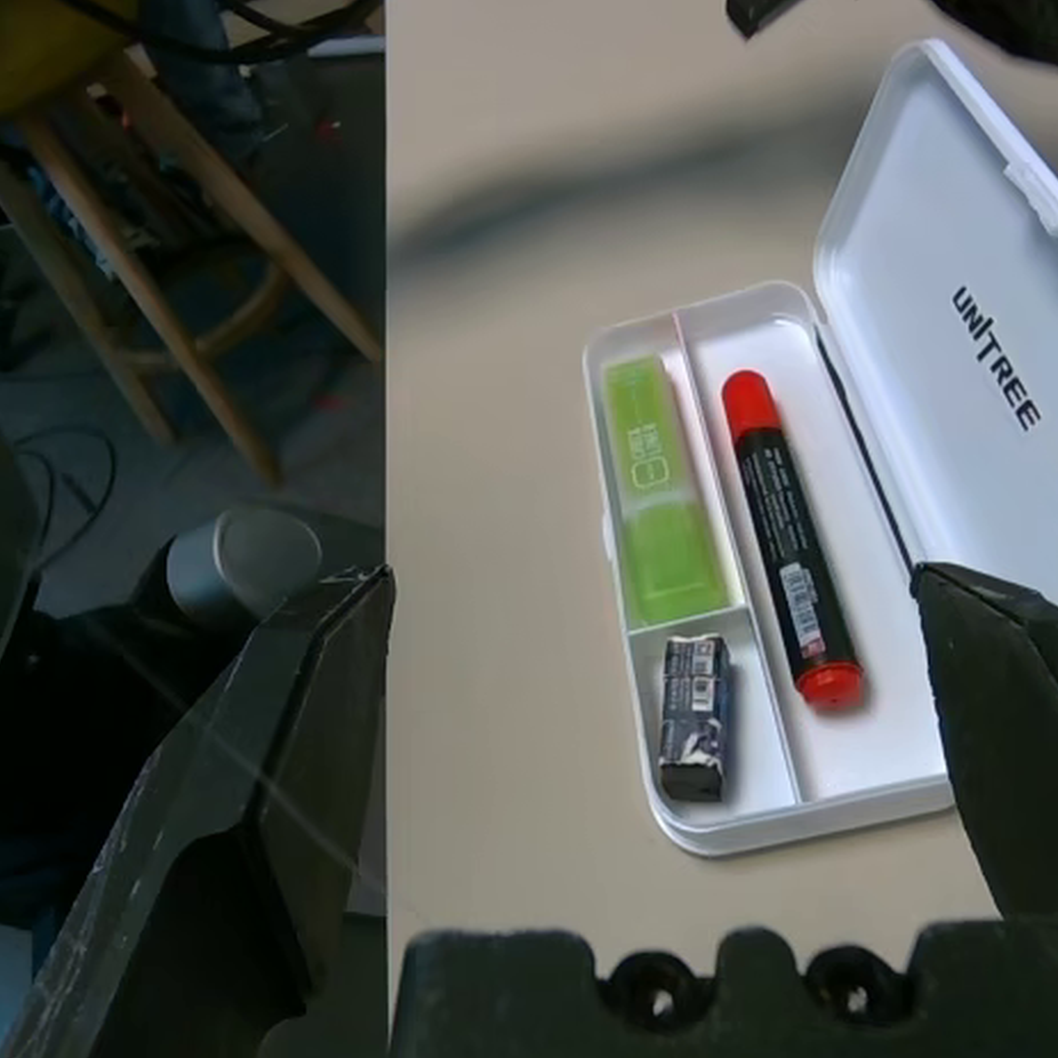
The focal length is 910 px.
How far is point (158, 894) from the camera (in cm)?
7.0
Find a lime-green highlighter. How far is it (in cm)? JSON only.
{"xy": [668, 547], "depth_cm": 27.6}
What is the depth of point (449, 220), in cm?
43.4
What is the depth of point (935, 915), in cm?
20.9
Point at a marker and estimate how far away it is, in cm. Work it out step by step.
Pixel: (805, 597)
Endpoints: (762, 549), (816, 531)
Apparent span = √((816 − 762)² + (549 − 531)²) = 57 px
Physical span ≈ 1.6 cm
Distance from the camera = focal length × physical span / apparent span = 910 × 1.6 / 57 = 25.5 cm
